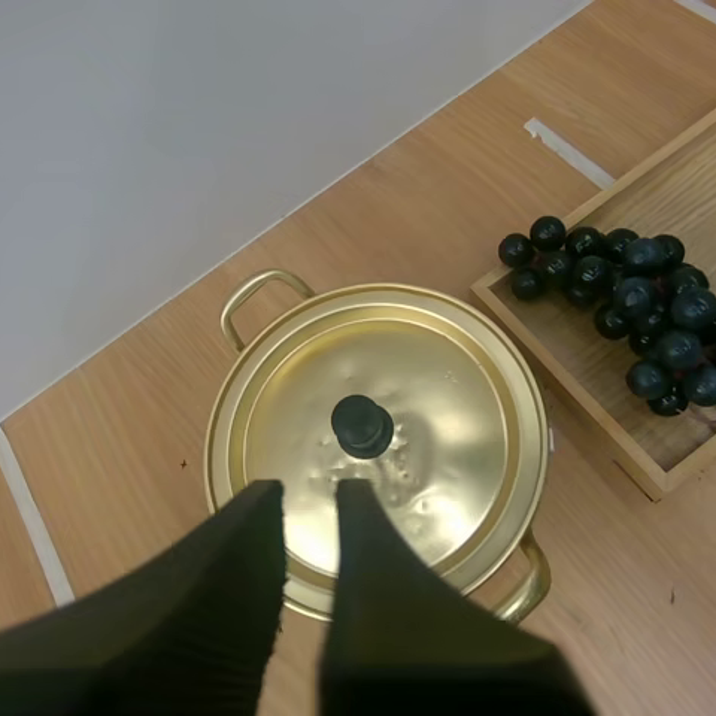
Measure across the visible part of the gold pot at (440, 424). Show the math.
Physical size ≈ 17.0 cm
Edge pixels: (206, 443), (548, 448)
Size in pixels = √((548 - 206)² + (448 - 443)²) = 342 px
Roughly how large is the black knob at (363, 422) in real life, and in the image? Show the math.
Physical size ≈ 2.5 cm
Edge pixels: (344, 449), (377, 405)
Size in pixels = √((377 - 344)² + (449 - 405)²) = 55 px
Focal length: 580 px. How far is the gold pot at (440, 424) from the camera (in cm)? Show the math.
Depth = focal length · physical size / size in pixels = 580 · 17.0 / 342 = 28.8 cm
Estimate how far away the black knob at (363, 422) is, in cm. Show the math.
Depth = focal length · physical size / size in pixels = 580 · 2.5 / 55 = 26.4 cm
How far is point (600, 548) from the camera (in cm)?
31.3
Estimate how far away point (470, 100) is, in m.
0.451
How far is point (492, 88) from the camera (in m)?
0.451
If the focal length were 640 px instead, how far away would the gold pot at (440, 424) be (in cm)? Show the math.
Depth = focal length · physical size / size in pixels = 640 · 17.0 / 342 = 31.8 cm
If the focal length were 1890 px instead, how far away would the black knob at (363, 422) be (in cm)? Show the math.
Depth = focal length · physical size / size in pixels = 1890 · 2.5 / 55 = 85.9 cm
